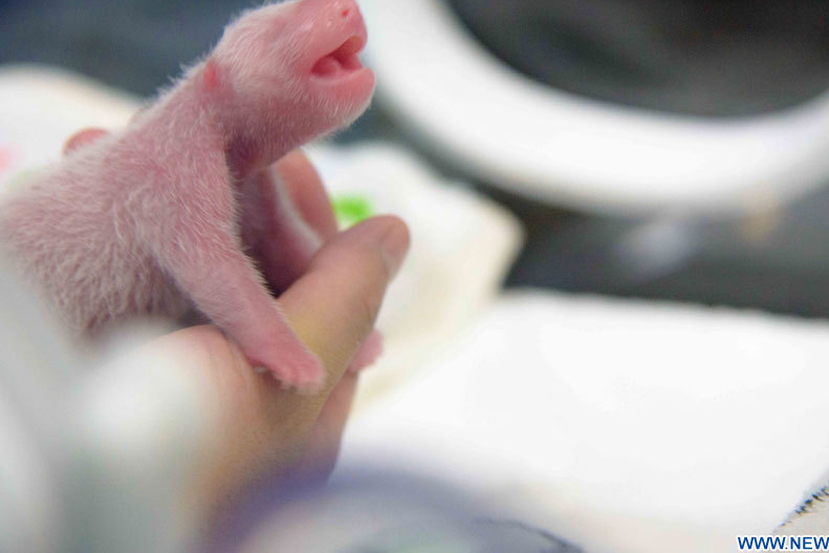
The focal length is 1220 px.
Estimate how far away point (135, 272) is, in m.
0.343
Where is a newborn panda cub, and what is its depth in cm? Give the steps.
Position in the image: (199, 189)
Endpoints: (67, 324), (360, 13)
Apparent size = √((360 - 67)² + (324 - 13)²) = 427 px
Actual size ≈ 12.0 cm
Distance from the camera = focal length × actual size / apparent size = 1220 × 12.0 / 427 = 34.3 cm
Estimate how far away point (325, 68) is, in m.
0.338
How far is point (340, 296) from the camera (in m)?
0.349
